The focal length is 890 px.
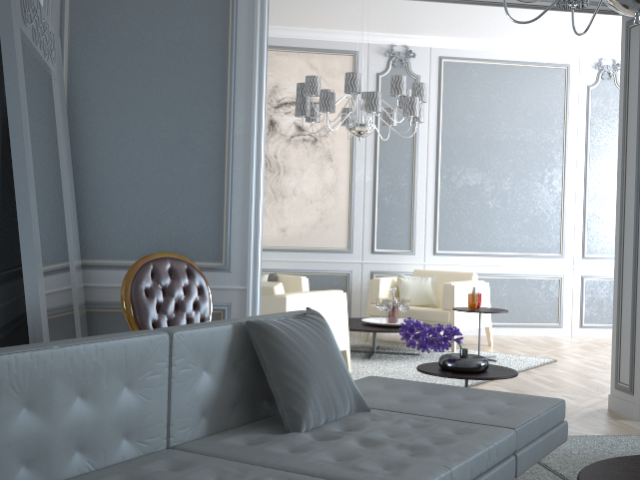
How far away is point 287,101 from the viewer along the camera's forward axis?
26.1ft

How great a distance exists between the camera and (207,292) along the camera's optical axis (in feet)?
13.4

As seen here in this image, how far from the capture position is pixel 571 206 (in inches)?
332

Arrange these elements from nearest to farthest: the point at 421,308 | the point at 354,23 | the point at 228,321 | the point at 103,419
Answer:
the point at 103,419, the point at 228,321, the point at 421,308, the point at 354,23

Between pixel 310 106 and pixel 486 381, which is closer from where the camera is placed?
pixel 486 381

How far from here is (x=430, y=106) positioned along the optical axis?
26.8ft

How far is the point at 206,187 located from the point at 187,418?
1.96 metres

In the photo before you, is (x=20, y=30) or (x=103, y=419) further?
(x=20, y=30)

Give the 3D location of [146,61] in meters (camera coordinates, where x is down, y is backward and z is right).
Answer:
(-0.84, -4.16, -0.82)

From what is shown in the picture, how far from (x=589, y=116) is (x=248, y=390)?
21.7 ft

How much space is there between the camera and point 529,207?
8.37 metres

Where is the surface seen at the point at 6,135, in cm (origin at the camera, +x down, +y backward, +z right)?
(-36, -303, -108)

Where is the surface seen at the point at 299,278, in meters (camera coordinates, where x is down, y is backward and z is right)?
(0.32, -7.33, -0.17)

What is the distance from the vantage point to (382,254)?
8126 millimetres

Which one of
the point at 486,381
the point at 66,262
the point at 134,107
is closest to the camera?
the point at 66,262

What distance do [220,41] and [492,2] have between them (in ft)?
4.93

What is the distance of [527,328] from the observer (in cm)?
838

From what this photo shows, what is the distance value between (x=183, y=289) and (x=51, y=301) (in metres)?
0.97

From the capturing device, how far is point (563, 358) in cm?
691

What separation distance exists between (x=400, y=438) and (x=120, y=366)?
0.83m

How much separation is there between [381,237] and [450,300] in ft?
4.21

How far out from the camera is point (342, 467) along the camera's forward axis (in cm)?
220

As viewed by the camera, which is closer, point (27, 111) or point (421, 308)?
point (27, 111)
